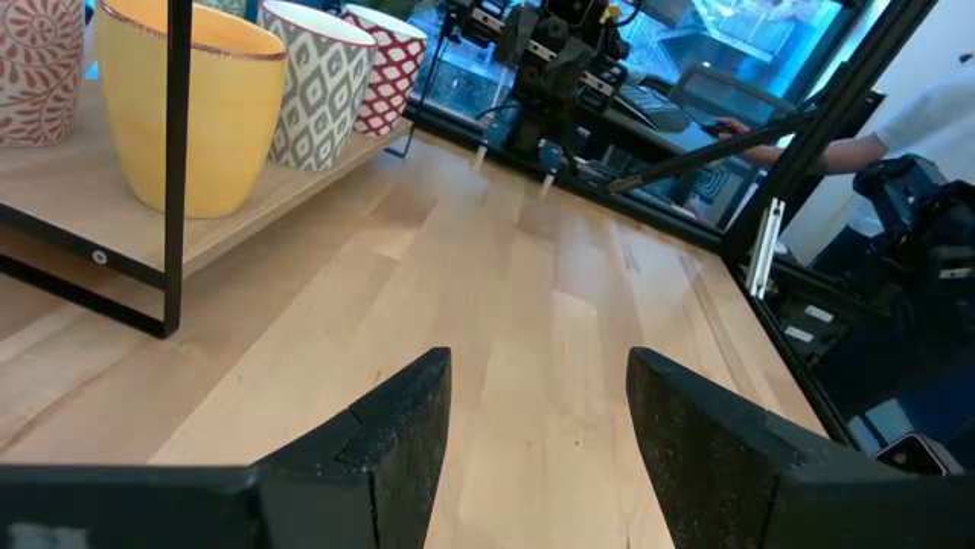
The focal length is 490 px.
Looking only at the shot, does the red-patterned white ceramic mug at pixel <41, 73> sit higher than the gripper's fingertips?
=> Yes.
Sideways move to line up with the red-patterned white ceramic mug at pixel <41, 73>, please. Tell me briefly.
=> 26.0 cm left to line up with the red-patterned white ceramic mug at pixel <41, 73>.
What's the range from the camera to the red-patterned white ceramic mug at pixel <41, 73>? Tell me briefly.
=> Looks like 27.1 cm.
